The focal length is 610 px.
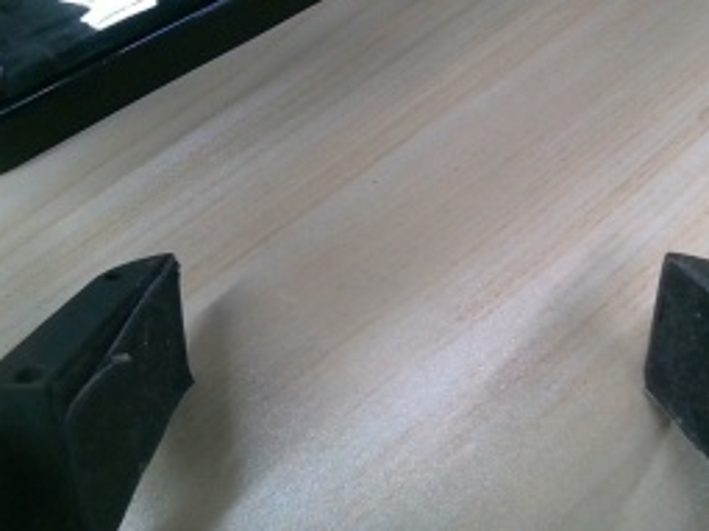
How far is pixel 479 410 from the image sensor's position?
0.101 meters

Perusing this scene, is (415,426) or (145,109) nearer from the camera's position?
(415,426)

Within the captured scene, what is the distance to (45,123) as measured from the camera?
0.121 m

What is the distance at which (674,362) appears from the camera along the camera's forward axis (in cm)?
8.5

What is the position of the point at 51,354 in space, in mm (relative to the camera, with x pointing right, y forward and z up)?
(-32, 65, -9)

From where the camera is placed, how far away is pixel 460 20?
5.61 inches

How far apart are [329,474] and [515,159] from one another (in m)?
0.072

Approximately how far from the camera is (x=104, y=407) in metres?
0.068

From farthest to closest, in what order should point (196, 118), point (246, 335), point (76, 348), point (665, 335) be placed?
1. point (196, 118)
2. point (246, 335)
3. point (665, 335)
4. point (76, 348)

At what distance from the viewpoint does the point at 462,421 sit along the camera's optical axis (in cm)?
10.1

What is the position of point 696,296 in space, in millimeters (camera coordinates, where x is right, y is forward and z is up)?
(44, 77, -4)

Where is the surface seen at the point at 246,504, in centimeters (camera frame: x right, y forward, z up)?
(-1.7, 9.5, -3.7)

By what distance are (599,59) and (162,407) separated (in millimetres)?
119

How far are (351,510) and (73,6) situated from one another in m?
0.115

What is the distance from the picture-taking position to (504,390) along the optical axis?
0.103 meters

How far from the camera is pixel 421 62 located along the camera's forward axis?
0.447 ft

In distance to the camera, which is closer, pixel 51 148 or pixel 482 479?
pixel 482 479

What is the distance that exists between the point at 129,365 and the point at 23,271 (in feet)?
0.174

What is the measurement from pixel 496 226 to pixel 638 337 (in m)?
0.032

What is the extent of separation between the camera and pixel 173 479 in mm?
97

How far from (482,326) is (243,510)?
0.050 meters

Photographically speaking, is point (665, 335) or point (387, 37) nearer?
point (665, 335)

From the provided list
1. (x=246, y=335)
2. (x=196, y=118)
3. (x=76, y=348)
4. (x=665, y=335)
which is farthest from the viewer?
(x=196, y=118)
